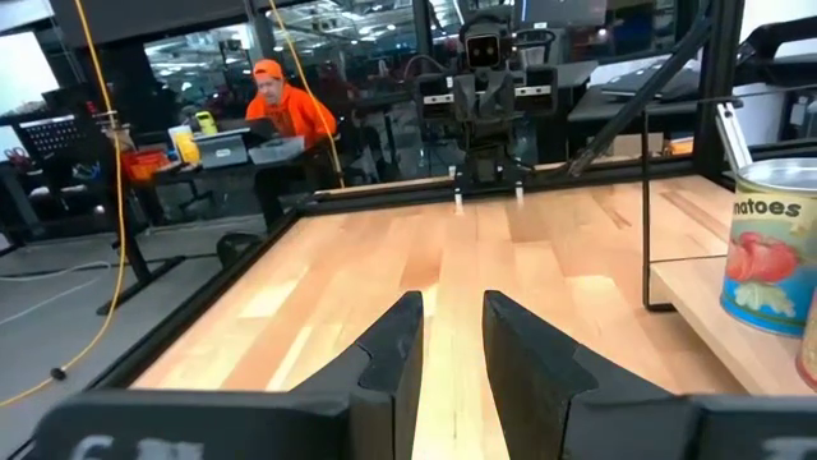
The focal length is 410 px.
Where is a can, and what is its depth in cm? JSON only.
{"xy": [767, 291], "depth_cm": 25.8}
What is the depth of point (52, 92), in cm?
187.5
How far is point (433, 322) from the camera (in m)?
0.411
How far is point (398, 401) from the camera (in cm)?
6.1
